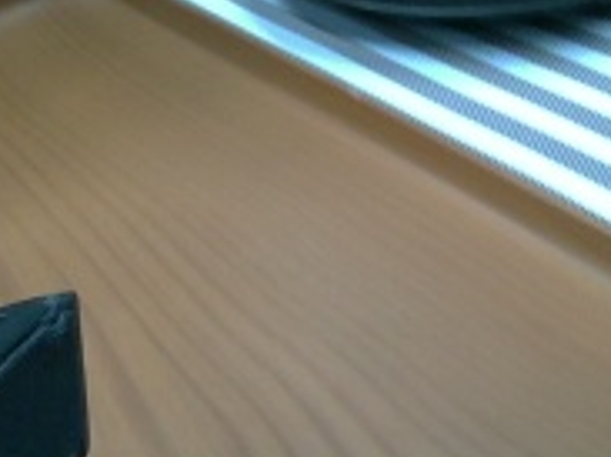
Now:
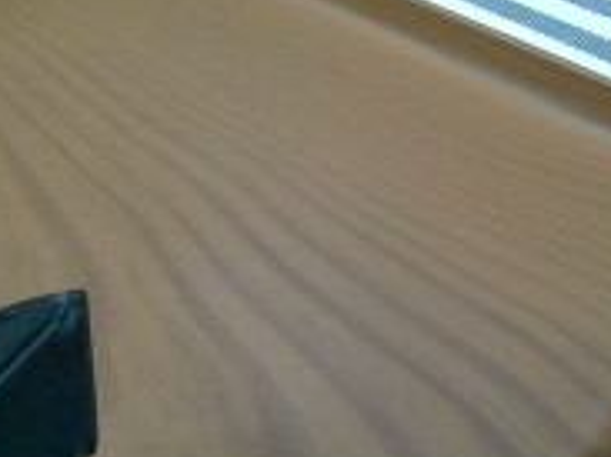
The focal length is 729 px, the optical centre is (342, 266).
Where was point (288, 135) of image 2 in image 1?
[382, 332]
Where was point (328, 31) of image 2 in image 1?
[420, 204]
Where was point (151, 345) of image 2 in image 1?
out of view
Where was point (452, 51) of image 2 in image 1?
[550, 237]
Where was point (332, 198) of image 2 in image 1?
[430, 415]
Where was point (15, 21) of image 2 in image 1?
[105, 179]
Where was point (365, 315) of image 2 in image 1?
out of view
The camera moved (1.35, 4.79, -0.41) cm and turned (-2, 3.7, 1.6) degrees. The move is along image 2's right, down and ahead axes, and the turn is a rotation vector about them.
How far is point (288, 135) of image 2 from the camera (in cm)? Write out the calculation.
Match in image 1: (382, 332)
Lens distortion: small
Without the rotation = (382, 332) rotated by (2, -3.7, -1.6) degrees = (336, 306)
Parallax in y = 306 − 135 = 171 px
Pixels from centre = 306 − 266 = 40 px
Depth = (focal length × move down − pixels from centre × move ahead) ÷ parallax = (729 × 4.79 − 40 × (-0.41)) ÷ 171 = (3491.91 − (-16.4)) ÷ 171 = 3508.31 ÷ 171 = 20.5 cm
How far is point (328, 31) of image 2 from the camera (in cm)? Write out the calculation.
Match in image 1: (420, 204)
Lens distortion: small
Without the rotation = (420, 204) rotated by (2, -3.7, -1.6) degrees = (371, 177)
Parallax in y = 177 − 31 = 146 px
Pixels from centre = 177 − 266 = -89 px
Depth = (focal length × move down − pixels from centre × move ahead) ÷ parallax = (729 × 4.79 − (-89) × (-0.41)) ÷ 146 = (3491.91 − 36.49) ÷ 146 = 3455.42 ÷ 146 = 23.7 cm
